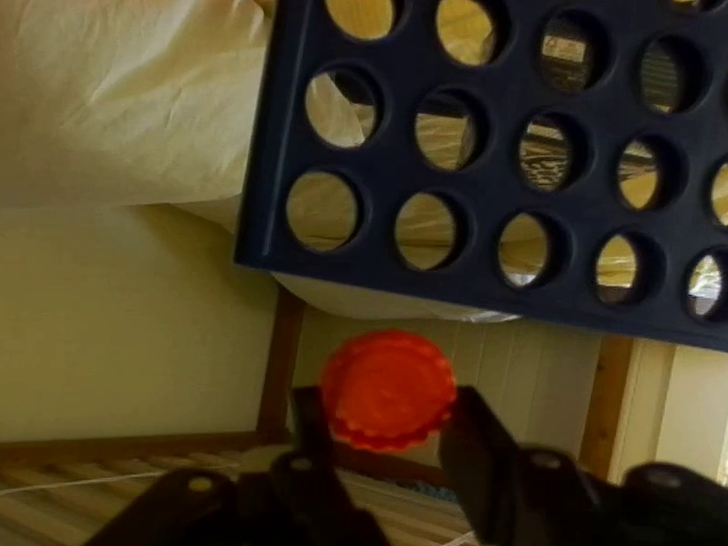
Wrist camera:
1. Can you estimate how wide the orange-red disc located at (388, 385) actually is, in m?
It's about 0.031 metres across.
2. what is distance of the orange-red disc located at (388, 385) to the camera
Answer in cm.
That's 15.8 centimetres.
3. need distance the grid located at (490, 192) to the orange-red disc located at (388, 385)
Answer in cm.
About 9.3 centimetres.
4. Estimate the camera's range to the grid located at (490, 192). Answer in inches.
It's roughly 8.6 inches from the lens.
